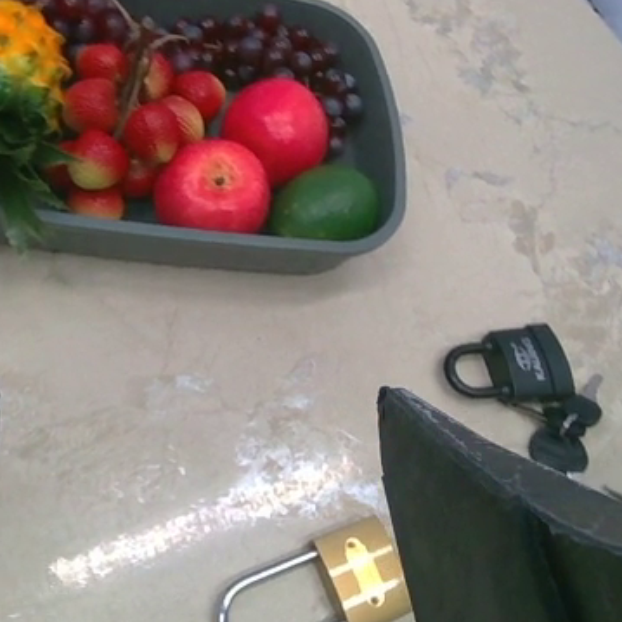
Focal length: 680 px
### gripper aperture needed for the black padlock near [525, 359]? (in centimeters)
Around 5.1 cm.

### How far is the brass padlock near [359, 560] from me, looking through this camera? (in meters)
Around 0.391 m.

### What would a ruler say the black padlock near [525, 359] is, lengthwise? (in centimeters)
Around 8.9 cm.

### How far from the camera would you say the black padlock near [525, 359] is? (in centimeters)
Around 47.6 cm.

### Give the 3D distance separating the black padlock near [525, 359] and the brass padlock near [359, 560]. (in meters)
Around 0.192 m.

